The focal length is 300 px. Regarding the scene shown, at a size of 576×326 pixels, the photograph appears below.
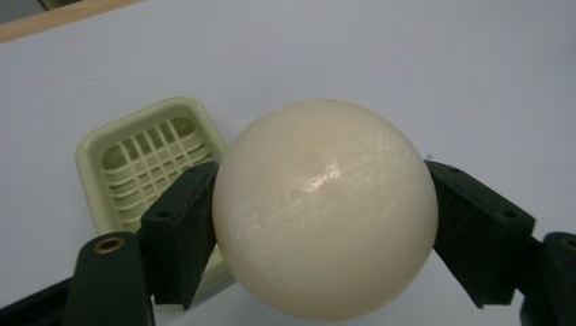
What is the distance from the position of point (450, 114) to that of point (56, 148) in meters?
0.311

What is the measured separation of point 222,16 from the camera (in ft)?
0.985

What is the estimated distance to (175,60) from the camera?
0.880ft

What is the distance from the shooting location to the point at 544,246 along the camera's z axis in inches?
2.51

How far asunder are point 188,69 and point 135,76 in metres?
0.046

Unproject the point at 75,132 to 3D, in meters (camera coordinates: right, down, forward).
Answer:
(-0.167, -0.024, 0.229)

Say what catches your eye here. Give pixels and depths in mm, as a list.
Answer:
- pale green slatted soap dish (143, 159): 199 mm
- cream ball (325, 208): 72 mm

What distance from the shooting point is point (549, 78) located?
0.868 feet

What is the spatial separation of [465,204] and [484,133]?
19.5cm

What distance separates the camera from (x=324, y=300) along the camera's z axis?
2.74 inches

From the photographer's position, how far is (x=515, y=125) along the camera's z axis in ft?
0.779

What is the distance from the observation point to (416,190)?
0.255 feet

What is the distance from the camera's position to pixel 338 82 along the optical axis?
0.847 ft

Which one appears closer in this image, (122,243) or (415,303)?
(122,243)

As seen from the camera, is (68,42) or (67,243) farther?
(68,42)

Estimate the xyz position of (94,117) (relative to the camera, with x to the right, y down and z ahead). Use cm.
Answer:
(-15.6, -3.7, 23.6)

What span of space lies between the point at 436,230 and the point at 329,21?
26.8 cm
